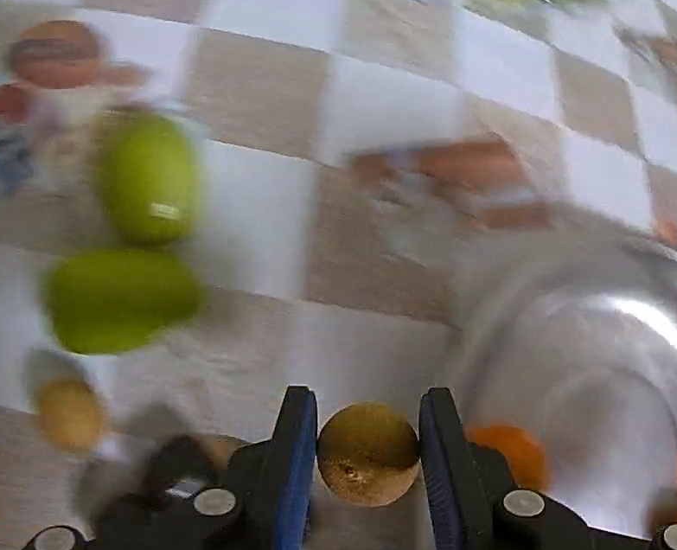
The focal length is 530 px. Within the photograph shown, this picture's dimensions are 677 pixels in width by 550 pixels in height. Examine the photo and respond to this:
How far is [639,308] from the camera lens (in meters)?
0.247

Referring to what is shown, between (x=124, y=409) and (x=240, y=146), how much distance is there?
11.8cm

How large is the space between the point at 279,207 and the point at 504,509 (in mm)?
164

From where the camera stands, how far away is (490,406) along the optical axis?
0.706 feet

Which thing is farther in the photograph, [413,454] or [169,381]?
[169,381]

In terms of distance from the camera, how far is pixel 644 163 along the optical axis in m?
0.286

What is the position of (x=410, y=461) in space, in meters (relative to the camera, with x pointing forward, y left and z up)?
(0.117, -0.016, -0.043)

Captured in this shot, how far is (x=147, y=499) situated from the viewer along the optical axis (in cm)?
16.0

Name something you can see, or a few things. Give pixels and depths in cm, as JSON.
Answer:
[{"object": "small brown kiwi", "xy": [368, 456], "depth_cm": 11.6}, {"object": "metal bowl", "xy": [594, 336], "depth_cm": 23.9}]

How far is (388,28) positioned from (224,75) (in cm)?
9.3

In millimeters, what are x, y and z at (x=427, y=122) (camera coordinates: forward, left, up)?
(248, -43, 74)

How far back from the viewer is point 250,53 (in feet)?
0.768

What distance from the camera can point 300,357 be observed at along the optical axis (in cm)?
20.5

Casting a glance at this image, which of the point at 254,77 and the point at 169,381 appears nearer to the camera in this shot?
the point at 169,381

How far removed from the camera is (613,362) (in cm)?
24.0

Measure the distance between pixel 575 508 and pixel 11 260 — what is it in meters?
0.269

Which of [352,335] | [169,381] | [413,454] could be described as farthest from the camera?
[352,335]

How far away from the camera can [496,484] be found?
0.088 m
